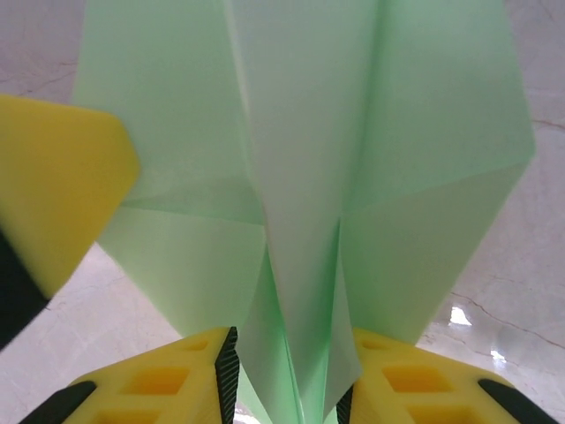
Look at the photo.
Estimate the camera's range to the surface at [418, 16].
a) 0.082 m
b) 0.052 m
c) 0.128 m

a)

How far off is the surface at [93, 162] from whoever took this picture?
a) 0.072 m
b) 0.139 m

a)

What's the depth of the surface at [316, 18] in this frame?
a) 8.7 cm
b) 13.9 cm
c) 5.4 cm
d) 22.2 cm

a)

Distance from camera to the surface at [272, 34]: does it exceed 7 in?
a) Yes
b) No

b)

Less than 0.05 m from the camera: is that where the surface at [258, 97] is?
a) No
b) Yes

a)

